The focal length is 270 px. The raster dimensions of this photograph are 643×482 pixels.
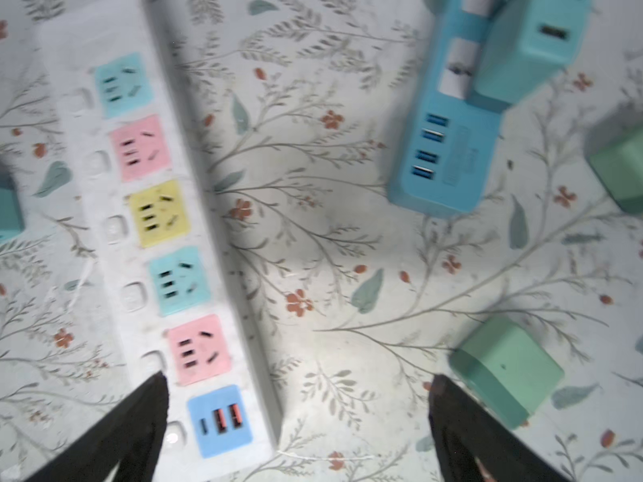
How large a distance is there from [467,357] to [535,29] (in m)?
0.164

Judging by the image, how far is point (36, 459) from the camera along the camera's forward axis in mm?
188

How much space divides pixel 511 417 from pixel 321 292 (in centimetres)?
12.9

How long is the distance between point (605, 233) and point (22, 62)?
448mm

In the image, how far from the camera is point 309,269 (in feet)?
0.639

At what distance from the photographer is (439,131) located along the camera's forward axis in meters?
0.168

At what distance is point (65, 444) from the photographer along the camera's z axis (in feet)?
0.618

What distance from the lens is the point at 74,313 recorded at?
0.190 metres

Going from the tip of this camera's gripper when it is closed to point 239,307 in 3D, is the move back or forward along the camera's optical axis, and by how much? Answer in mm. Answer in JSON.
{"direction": "forward", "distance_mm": 77}

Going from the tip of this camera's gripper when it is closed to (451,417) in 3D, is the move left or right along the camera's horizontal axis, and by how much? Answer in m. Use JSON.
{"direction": "right", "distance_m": 0.048}

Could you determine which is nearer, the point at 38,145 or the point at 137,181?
the point at 137,181

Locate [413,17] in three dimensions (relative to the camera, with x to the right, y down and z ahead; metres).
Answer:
(0.066, -0.152, 0.200)

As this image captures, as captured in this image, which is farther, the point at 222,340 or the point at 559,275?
the point at 559,275

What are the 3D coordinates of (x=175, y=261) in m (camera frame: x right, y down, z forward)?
(-0.092, 0.012, 0.163)

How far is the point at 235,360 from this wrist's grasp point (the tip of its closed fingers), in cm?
8.3

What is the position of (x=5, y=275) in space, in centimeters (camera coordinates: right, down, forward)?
(-24.6, 2.5, 19.0)

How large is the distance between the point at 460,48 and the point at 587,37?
10.9 cm

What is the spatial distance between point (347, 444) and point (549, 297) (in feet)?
0.546

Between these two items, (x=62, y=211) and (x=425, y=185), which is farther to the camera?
(x=62, y=211)

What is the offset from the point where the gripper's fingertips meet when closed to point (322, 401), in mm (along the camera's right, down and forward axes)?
(9, 57, 98)

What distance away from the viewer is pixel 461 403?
0.274 ft

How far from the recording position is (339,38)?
0.651 ft

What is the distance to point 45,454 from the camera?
188 mm

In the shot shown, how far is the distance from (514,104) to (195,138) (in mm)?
200

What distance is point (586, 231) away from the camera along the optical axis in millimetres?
199
